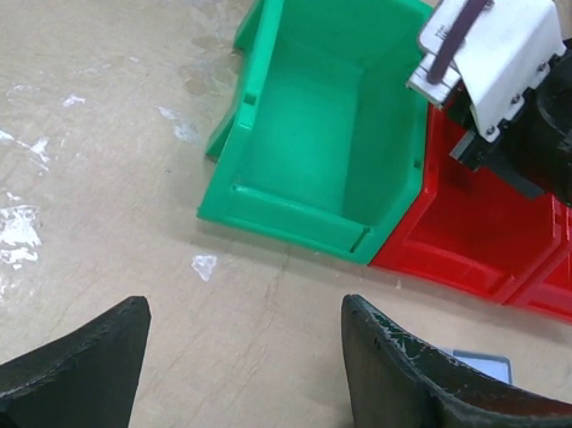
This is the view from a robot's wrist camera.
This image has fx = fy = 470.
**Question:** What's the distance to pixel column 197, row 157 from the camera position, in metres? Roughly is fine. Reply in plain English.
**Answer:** Along the camera's viewing axis, pixel column 197, row 157 is 0.32 metres out.

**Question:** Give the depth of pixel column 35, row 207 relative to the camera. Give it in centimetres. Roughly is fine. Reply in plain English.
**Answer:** Seen from the camera, pixel column 35, row 207 lies at a depth of 27 centimetres.

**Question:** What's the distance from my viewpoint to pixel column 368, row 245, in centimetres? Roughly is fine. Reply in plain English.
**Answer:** Relative to the camera, pixel column 368, row 245 sits at a depth of 31 centimetres.

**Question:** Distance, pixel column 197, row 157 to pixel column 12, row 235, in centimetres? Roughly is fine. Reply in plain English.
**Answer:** The straight-line distance between pixel column 197, row 157 and pixel column 12, row 235 is 12 centimetres.

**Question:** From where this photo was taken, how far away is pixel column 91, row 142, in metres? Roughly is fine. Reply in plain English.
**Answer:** From where the picture was taken, pixel column 91, row 142 is about 0.29 metres away.

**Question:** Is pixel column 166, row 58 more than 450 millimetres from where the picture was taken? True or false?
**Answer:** False.

